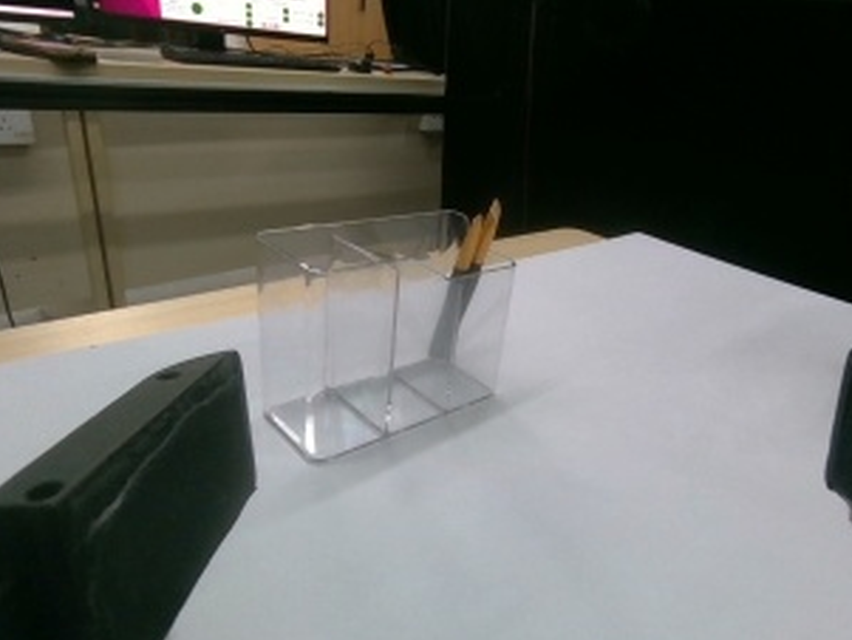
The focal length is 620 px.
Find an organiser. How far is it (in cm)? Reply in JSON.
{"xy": [383, 324], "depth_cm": 29.1}
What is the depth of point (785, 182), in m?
1.27
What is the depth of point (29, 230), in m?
1.25
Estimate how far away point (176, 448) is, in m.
0.07
